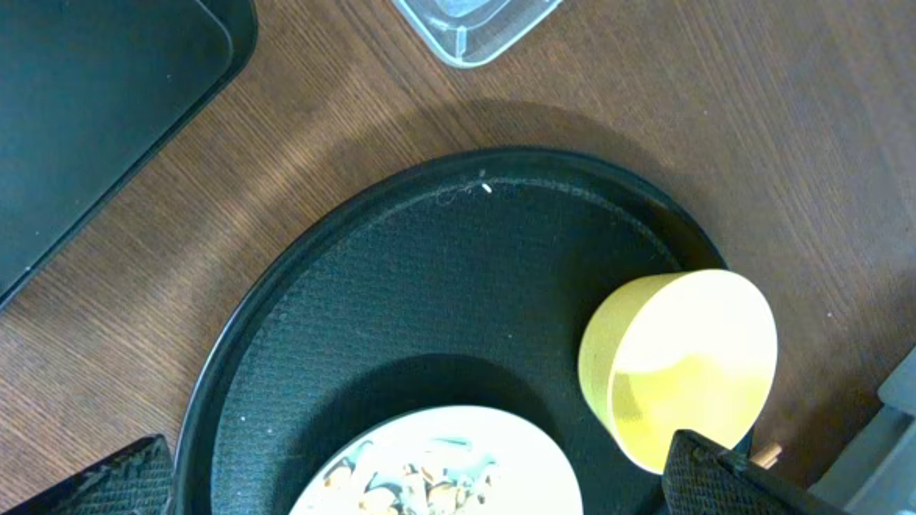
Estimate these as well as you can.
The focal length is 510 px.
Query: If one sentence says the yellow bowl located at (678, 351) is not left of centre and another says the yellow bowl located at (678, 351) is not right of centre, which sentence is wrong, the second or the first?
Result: the second
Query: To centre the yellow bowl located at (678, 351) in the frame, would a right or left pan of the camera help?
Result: right
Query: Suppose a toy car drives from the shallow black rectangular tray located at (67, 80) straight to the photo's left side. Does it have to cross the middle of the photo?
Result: no
